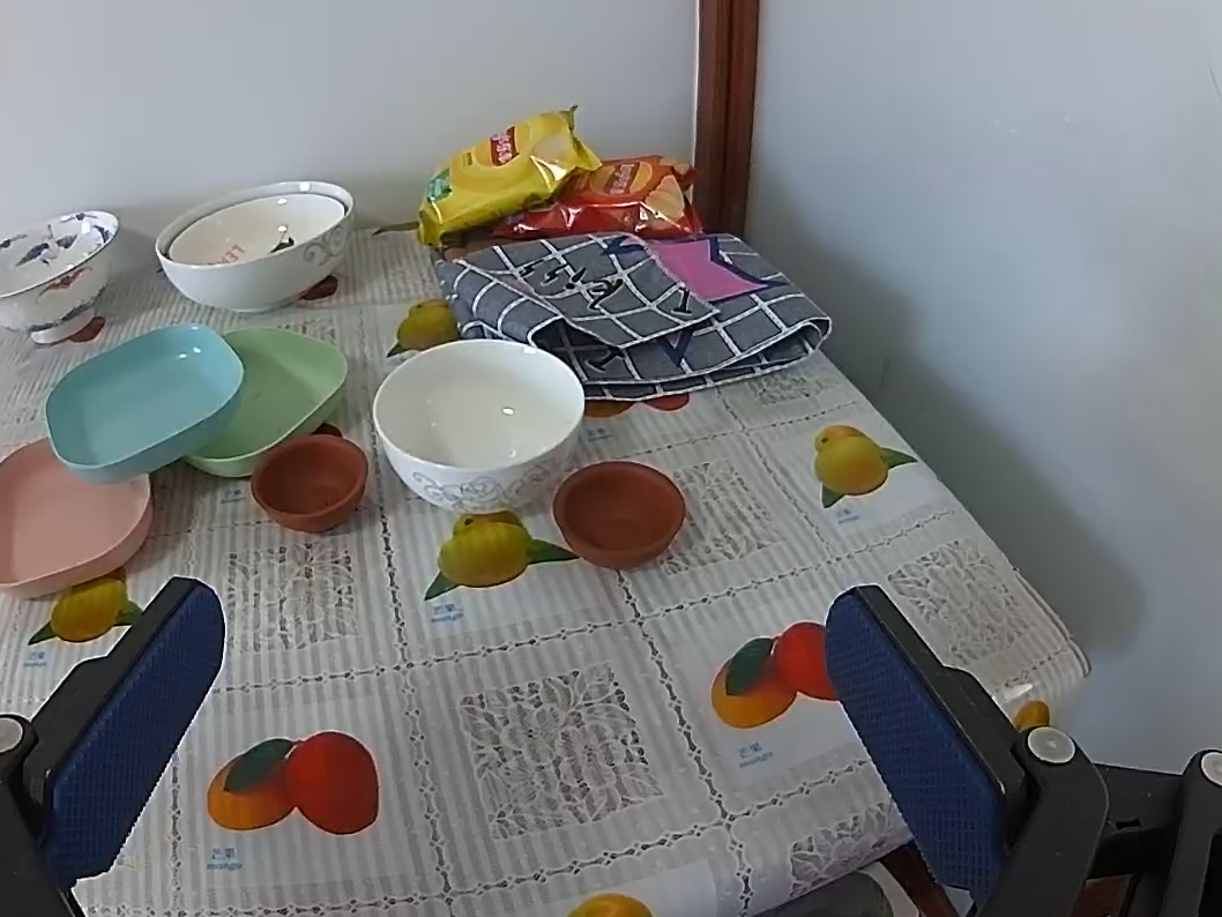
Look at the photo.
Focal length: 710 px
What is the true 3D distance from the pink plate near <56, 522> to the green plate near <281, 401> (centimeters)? It comes to 19.2cm.
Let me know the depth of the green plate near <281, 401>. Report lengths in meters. I'd estimate 0.509m.
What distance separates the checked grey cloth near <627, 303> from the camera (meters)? It's 0.556m away.
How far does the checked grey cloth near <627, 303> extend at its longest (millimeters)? 284mm, roughly.
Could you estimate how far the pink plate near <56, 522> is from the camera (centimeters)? About 40.2cm.
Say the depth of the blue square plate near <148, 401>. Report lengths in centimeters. Maybe 45.4cm.
